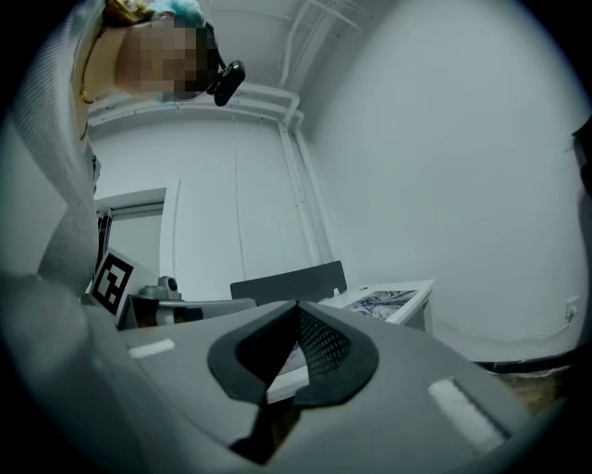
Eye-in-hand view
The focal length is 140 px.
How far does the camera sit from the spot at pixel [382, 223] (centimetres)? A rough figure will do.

96 centimetres

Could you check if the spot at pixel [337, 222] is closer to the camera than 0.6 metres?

no

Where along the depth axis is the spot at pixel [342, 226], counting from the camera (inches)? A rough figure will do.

53 inches

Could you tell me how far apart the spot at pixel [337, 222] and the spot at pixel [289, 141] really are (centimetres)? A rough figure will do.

107 centimetres

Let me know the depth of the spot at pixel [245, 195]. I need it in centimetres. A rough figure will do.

109 centimetres

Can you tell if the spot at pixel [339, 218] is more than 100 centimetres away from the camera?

yes

